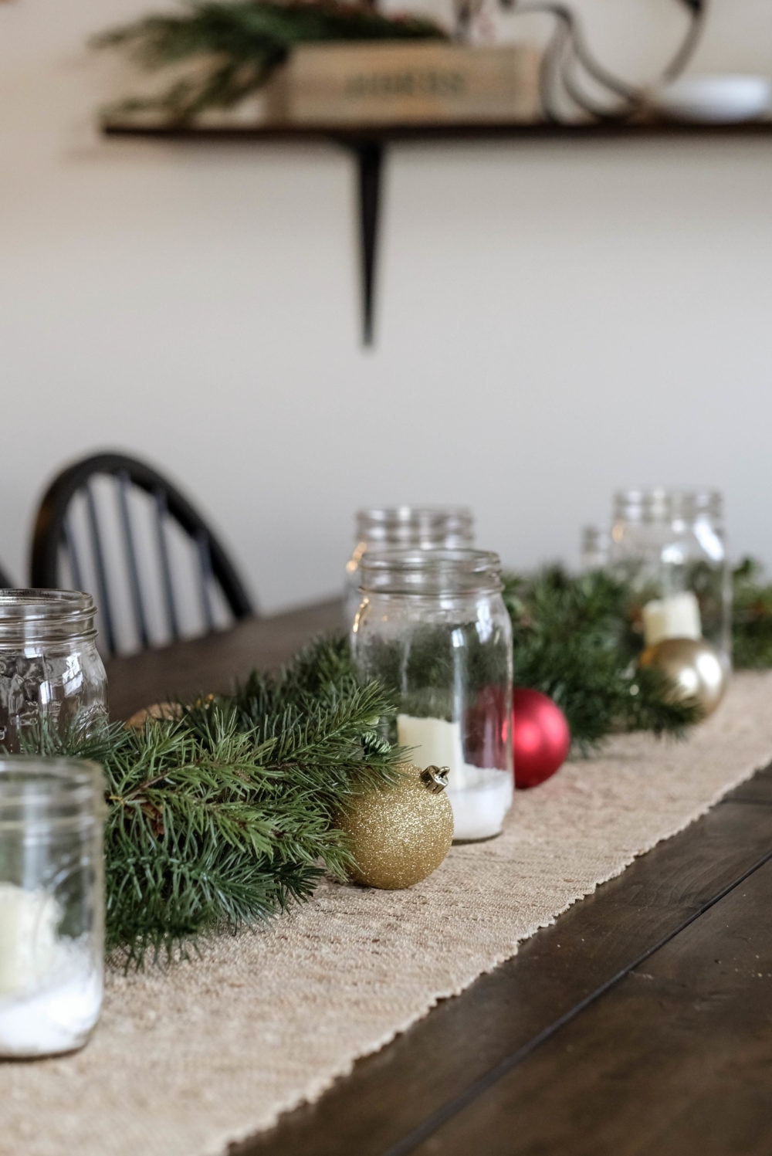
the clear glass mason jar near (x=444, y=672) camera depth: 1276 mm
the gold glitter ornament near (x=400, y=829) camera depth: 1169 mm
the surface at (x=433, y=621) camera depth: 1282 mm
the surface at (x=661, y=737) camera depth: 1584 mm
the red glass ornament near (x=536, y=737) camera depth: 1387 mm
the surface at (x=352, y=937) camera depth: 1113 mm
